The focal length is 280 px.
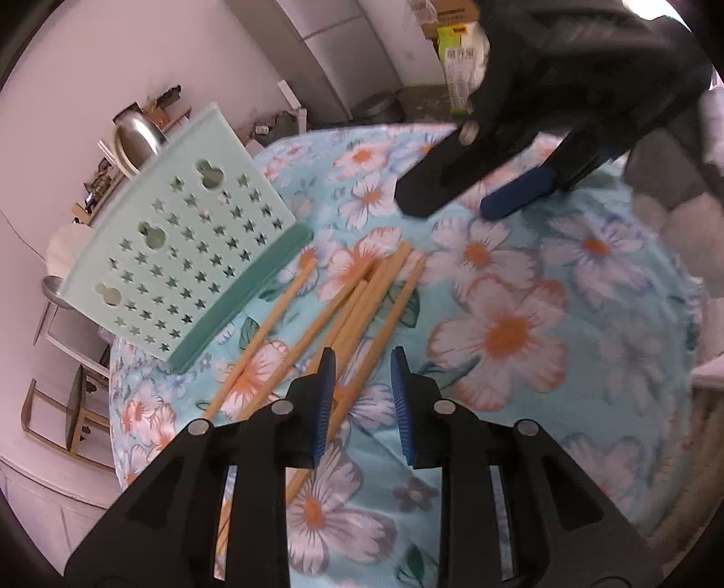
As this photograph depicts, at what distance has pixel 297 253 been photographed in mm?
229

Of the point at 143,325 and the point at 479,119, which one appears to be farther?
the point at 143,325

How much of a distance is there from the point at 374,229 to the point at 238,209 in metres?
0.104

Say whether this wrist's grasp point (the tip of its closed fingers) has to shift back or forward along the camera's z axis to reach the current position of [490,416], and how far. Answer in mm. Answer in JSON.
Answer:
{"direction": "back", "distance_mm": 31}

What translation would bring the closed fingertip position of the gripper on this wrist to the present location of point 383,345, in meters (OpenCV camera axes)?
(0.011, -0.005, 0.012)

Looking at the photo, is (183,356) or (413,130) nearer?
(183,356)

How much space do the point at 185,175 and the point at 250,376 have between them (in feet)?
0.467

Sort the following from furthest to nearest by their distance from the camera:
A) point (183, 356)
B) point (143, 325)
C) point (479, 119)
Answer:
1. point (183, 356)
2. point (143, 325)
3. point (479, 119)

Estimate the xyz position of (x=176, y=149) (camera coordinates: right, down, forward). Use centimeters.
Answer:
(-12.2, -9.0, 13.4)

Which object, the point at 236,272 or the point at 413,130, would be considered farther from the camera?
the point at 413,130

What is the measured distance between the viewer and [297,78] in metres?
1.621

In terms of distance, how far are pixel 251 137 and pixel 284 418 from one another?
212.6cm

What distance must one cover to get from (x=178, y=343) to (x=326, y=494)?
181 mm

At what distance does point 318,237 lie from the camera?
229 millimetres

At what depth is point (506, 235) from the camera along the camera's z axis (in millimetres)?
147

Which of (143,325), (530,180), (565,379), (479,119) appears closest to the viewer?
(479,119)

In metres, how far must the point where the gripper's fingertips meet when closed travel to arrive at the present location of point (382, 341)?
0.019

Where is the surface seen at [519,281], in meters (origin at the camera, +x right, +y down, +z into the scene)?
(0.080, -0.003, 0.128)

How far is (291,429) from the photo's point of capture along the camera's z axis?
7.1 centimetres

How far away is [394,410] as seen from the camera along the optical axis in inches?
4.70

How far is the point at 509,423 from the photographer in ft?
0.308

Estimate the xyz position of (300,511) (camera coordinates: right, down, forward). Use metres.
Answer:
(-0.031, 0.111, 0.103)

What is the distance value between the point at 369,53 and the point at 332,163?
2.020 meters

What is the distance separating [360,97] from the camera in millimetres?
1674

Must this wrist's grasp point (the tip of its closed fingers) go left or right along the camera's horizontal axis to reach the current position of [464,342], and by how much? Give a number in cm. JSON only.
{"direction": "right", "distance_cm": 4.8}

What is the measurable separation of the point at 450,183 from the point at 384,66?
230.0cm

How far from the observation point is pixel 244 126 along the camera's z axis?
1773 millimetres
